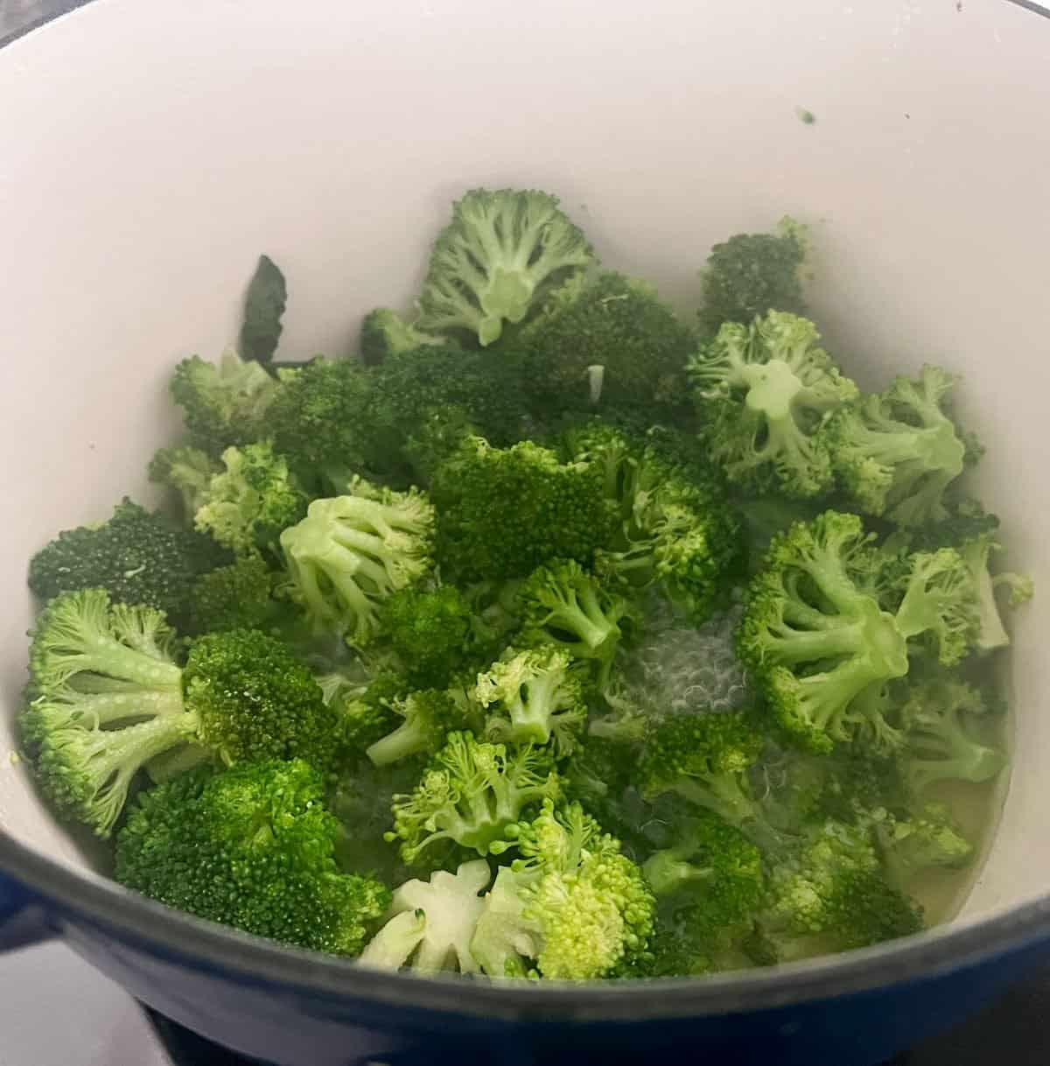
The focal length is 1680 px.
> Guess how far the broccoli crown located at (250,857) is from the lens. No need to be exact.
350 millimeters
> More than 100 millimeters wide: is that true of the pale green broccoli stalk located at (771,403)?
no
> What's the end-to-end length of the broccoli crown located at (250,857)? No need to be exact.
57 millimeters
